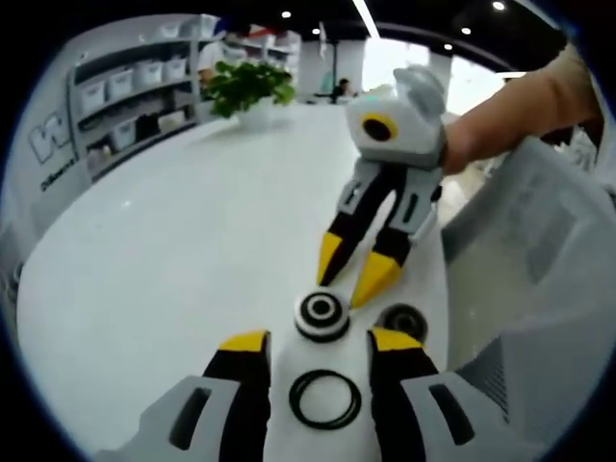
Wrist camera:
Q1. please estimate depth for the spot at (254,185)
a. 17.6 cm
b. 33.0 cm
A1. b

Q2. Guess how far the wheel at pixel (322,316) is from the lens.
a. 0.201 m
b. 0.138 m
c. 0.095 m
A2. b

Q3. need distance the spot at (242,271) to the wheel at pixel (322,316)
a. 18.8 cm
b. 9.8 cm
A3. b

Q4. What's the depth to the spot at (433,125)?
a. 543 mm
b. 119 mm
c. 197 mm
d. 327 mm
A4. b

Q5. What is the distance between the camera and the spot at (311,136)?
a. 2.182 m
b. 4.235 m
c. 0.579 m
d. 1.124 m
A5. c

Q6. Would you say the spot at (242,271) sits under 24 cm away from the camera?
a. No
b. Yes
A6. b

